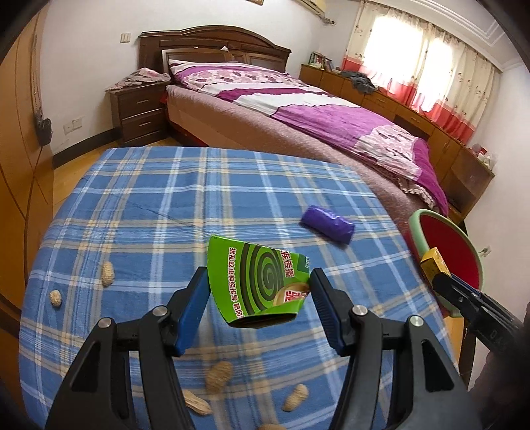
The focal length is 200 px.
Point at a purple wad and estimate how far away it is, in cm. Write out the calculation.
Location: (327, 225)
Endpoints: (322, 235), (334, 213)
Span in pixels = √((334 - 322)² + (235 - 213)²) = 25 px
True span ≈ 3.4 cm
Depth = focal length · true span / span in pixels = 200 · 3.4 / 25 = 27.2 cm
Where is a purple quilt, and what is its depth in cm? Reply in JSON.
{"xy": [298, 109], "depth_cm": 91.8}
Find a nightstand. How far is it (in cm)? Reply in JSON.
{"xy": [139, 112], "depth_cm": 117.6}
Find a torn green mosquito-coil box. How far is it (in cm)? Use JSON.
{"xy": [258, 284], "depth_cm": 11.1}
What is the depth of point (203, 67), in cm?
134.6
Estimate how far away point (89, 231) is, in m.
0.190
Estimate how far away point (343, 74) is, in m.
2.388
